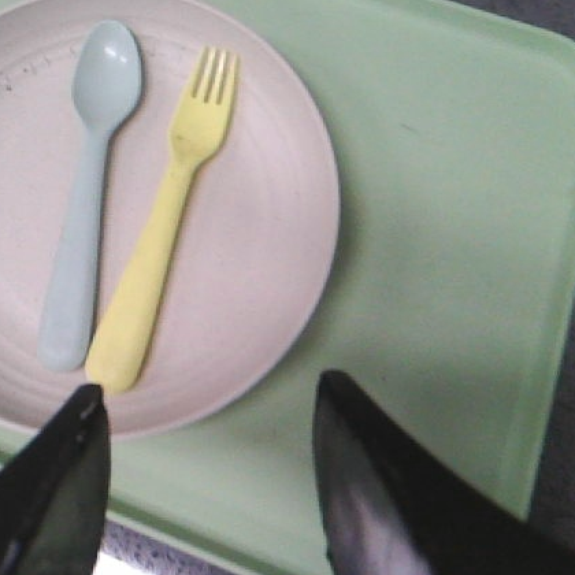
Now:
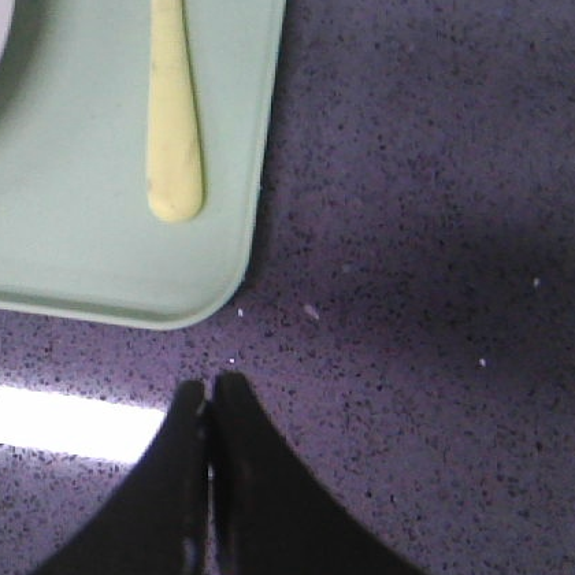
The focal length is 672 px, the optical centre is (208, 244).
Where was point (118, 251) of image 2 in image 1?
hidden
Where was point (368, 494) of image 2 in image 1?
out of view
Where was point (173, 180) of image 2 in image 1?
hidden
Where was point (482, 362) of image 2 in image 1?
out of view
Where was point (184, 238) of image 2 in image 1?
hidden
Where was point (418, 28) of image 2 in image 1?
out of view
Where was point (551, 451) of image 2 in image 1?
out of view
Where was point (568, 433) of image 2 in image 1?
out of view
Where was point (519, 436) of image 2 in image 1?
out of view
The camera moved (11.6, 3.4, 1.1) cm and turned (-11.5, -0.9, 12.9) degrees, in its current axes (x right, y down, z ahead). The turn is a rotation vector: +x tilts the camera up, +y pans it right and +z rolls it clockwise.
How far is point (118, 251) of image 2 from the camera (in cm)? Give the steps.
In image 1: hidden, so can't triangulate
Depth by eye ~ 27.3 cm
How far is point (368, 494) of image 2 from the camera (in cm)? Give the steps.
In image 1: out of view, so can't triangulate
Depth by eye ~ 26.3 cm
